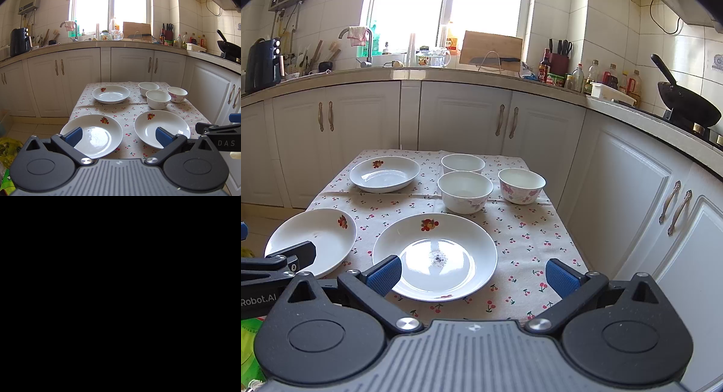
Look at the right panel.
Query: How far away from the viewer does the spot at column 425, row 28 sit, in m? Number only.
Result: 1.075
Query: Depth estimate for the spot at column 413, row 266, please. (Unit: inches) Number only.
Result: 12.4
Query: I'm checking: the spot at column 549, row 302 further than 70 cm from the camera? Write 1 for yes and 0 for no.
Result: 0
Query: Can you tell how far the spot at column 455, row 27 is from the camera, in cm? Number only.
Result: 105.6
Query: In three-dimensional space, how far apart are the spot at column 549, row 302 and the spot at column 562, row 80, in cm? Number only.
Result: 121.9
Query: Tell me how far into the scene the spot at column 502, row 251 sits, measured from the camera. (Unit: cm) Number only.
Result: 36.4
